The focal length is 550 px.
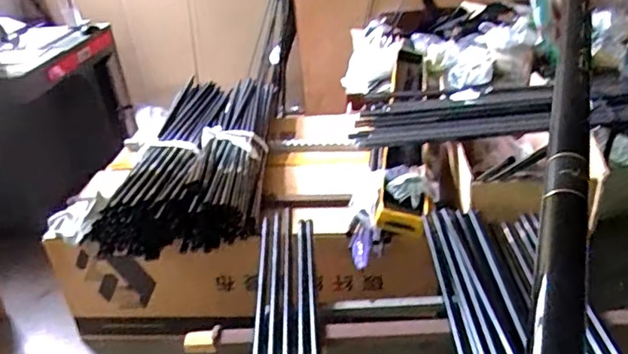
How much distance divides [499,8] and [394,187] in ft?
3.921

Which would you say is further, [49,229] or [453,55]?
[453,55]

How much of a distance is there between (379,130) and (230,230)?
54.5 cm

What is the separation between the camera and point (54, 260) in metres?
1.637

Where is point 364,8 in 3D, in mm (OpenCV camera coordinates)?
(248, -834, 2729)

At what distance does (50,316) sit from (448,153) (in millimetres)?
1507

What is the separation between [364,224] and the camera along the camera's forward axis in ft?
4.808

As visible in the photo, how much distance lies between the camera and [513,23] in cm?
221.6

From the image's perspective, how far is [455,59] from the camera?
2299mm

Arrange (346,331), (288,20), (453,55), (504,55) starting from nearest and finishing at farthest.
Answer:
(346,331) → (504,55) → (453,55) → (288,20)

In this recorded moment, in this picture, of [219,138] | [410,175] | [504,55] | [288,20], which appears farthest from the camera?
[288,20]

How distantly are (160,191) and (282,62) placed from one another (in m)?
1.565

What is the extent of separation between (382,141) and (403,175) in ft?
0.583

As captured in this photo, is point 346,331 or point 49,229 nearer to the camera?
point 346,331

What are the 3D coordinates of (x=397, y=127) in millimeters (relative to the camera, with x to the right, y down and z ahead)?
(253, -150, 1672)

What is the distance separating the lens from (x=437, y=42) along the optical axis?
2.265 m

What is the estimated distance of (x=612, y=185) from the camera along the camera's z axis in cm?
190.2

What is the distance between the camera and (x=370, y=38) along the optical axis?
7.299ft

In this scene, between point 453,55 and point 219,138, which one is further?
point 453,55

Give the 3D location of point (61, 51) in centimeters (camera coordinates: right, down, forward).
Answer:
(-99.7, -49.5, 217.5)

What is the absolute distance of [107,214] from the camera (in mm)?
1466

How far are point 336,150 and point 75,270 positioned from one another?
0.903 metres

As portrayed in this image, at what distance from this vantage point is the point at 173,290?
1630 millimetres
